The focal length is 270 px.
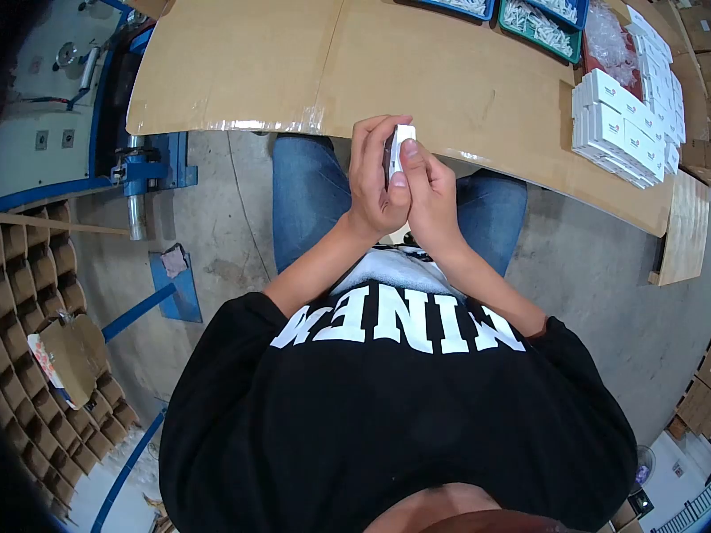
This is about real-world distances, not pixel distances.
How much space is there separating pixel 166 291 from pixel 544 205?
7.385 feet

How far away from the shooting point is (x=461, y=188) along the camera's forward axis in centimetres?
65.1

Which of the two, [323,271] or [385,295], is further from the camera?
[323,271]

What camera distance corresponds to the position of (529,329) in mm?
318

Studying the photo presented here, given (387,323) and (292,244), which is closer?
(387,323)

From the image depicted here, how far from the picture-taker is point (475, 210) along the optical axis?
533 mm

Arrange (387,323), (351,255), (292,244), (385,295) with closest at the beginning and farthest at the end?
(387,323)
(385,295)
(351,255)
(292,244)

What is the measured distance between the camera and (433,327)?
10.27 inches

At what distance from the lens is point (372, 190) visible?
0.28 metres

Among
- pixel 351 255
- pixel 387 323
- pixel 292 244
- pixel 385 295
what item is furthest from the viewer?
pixel 292 244

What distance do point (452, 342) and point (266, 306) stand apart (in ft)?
0.77

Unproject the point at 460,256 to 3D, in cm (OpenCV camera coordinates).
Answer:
(11.9, -1.1, 29.3)

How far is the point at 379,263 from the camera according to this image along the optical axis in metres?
0.34

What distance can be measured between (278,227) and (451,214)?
0.36m

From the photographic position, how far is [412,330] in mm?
253

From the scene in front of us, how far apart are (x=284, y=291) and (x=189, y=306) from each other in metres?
1.49

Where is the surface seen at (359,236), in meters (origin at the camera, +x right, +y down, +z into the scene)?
(0.005, -0.037, 0.337)

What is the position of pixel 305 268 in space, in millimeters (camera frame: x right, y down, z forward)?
(-65, 2, 353)

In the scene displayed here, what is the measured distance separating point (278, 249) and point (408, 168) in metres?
0.36

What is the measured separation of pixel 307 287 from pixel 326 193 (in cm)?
23.4

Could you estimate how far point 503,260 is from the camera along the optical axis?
54.7cm

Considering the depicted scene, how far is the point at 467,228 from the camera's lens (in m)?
0.53
